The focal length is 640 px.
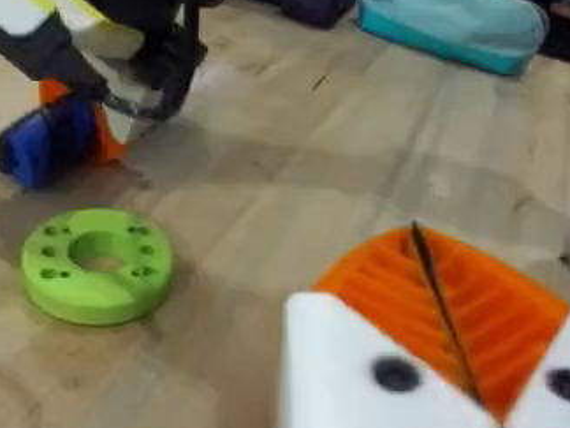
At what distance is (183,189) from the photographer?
48.3cm

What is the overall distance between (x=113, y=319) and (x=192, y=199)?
0.14 meters

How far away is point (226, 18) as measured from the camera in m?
0.79

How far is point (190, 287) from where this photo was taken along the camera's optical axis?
0.40 meters

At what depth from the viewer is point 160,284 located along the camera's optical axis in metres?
0.37

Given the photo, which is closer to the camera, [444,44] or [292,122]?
[292,122]

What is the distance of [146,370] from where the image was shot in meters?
0.34

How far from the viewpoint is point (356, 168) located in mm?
559

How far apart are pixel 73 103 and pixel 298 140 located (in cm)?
20.3

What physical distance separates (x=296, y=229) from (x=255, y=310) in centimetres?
9.3

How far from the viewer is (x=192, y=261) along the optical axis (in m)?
0.42

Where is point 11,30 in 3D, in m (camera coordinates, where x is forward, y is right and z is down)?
(0.301, -0.131, -0.087)

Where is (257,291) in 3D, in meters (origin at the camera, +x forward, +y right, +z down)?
(0.408, -0.018, 0.049)

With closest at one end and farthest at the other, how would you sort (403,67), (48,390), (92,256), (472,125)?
(48,390) → (92,256) → (472,125) → (403,67)

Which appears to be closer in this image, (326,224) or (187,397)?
(187,397)

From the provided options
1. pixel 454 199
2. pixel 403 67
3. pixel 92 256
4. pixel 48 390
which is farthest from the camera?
pixel 403 67

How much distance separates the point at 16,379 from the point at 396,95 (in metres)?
0.51

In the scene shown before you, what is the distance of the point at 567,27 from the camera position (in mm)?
1546

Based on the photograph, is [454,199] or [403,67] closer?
[454,199]

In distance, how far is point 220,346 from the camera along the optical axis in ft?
1.20

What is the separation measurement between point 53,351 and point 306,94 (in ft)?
1.33

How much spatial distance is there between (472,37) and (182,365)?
24.46 inches

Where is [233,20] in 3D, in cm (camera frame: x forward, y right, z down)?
(79.4, -6.5, -24.0)
